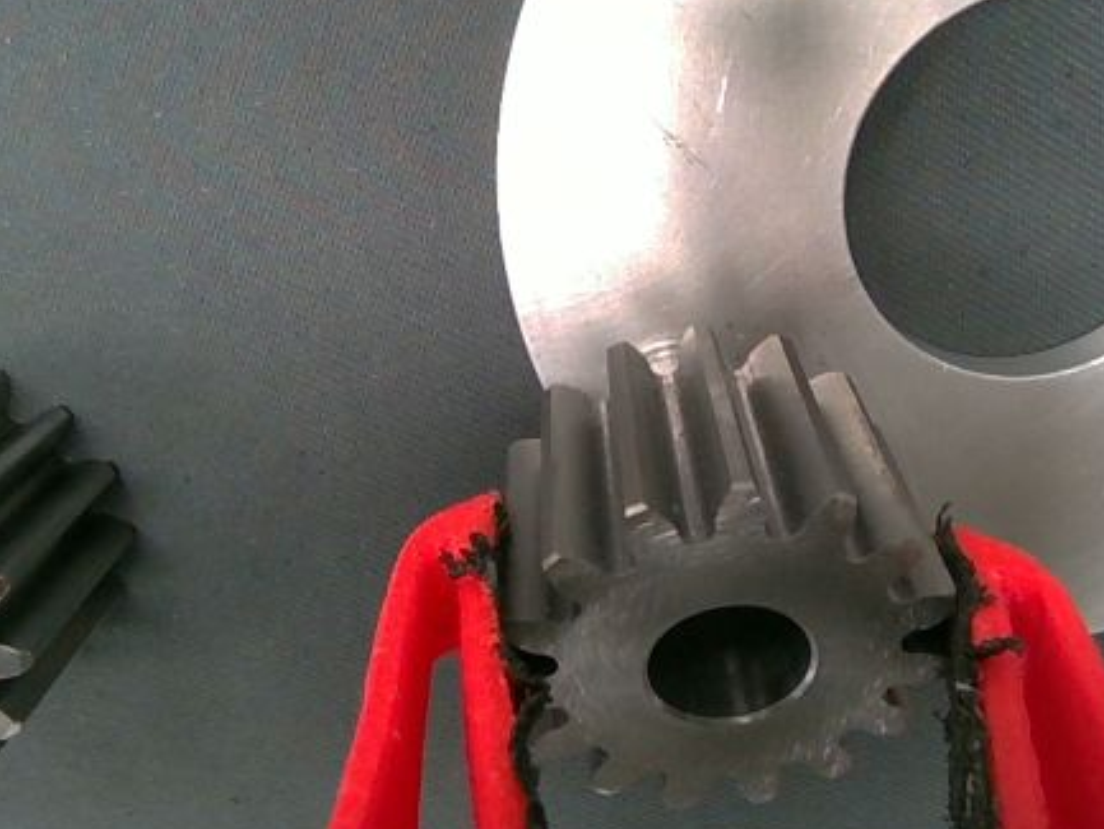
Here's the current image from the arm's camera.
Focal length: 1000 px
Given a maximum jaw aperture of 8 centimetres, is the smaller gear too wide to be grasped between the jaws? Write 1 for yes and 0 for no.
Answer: 0
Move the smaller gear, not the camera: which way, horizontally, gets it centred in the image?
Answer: left
